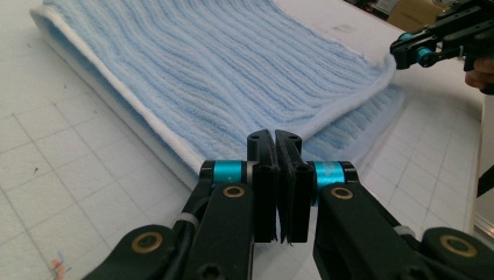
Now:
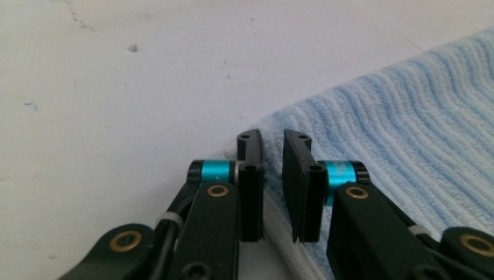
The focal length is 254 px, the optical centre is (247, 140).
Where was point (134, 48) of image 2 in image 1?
out of view
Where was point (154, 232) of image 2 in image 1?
on the gripper
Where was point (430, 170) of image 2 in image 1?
[175, 41]
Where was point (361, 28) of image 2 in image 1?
out of view
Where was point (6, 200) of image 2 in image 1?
out of view
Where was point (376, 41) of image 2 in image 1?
out of view
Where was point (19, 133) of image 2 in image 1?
out of view
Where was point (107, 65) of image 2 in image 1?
out of view
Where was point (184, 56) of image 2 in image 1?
out of view
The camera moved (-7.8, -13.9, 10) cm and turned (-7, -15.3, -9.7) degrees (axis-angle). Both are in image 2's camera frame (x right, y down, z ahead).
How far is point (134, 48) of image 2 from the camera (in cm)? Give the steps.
Same point in image 1: out of view, so can't triangulate
Depth ≈ 14.9 cm
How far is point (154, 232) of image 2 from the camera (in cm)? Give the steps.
Same point in image 1: it moves with the camera, so can't triangulate
Depth ≈ 5.9 cm
